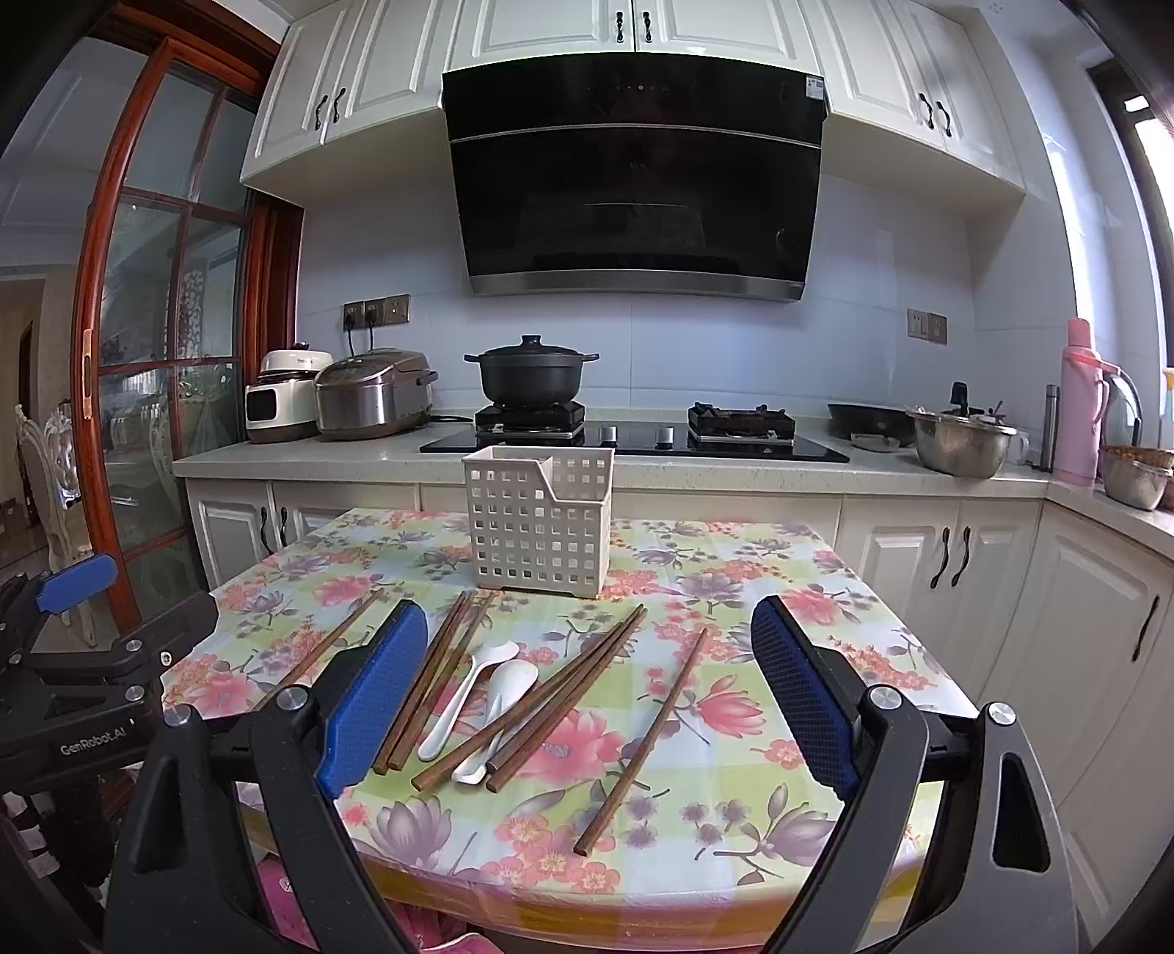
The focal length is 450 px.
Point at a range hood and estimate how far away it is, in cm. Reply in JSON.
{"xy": [601, 170], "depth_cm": 89.6}
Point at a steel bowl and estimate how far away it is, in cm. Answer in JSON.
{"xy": [955, 445], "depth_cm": 63.6}
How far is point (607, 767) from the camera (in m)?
0.25
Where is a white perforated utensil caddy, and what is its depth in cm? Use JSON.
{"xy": [540, 505], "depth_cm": 45.6}
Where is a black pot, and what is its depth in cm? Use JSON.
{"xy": [532, 372], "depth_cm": 91.3}
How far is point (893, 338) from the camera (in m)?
1.14
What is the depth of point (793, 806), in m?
0.20
